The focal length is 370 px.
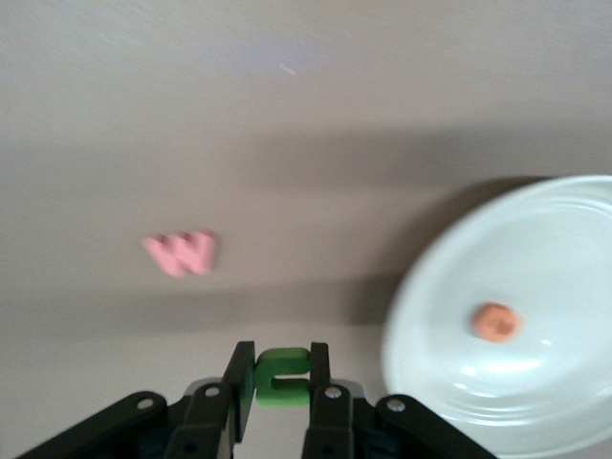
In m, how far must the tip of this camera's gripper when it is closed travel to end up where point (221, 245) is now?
0.084

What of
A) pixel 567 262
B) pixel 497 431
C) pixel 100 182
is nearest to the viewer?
pixel 100 182

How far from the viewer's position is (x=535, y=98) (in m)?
0.194

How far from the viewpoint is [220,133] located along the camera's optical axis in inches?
7.67

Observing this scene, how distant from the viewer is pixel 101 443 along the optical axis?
0.094 metres

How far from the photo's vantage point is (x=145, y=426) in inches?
4.04

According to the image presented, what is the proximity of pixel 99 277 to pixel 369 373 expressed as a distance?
18.5 centimetres

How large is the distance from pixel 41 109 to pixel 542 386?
35.5 cm

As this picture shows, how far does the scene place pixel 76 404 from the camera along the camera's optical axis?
25.7 centimetres

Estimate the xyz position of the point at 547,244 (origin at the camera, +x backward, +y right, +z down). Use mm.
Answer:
(-218, 142, 8)

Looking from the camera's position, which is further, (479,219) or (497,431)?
(497,431)

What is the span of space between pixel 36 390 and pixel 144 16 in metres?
0.250

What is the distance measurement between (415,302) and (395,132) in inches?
3.90

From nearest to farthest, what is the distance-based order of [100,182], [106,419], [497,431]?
1. [106,419]
2. [100,182]
3. [497,431]

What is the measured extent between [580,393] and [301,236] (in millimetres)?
228

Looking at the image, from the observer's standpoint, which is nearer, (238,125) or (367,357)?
(238,125)

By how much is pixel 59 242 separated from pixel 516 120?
0.266 metres

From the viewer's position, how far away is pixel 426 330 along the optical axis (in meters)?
0.233

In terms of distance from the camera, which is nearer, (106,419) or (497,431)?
(106,419)

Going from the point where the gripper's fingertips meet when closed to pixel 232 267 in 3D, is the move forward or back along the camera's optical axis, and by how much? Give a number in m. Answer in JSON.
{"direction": "forward", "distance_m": 0.059}

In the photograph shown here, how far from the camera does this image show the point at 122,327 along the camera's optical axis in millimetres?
235

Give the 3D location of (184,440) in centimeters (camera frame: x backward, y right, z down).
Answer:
(-9.0, -3.0, 5.1)

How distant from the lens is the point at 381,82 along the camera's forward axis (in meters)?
0.188

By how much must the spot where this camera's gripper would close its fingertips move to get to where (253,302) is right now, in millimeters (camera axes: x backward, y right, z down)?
(-68, -23, -15)

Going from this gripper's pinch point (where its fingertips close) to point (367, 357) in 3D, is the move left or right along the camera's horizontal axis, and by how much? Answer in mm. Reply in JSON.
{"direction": "right", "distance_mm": 51}

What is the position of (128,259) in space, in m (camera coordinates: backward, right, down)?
(-0.219, -0.107, 0.017)

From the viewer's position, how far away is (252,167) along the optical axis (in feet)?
0.663
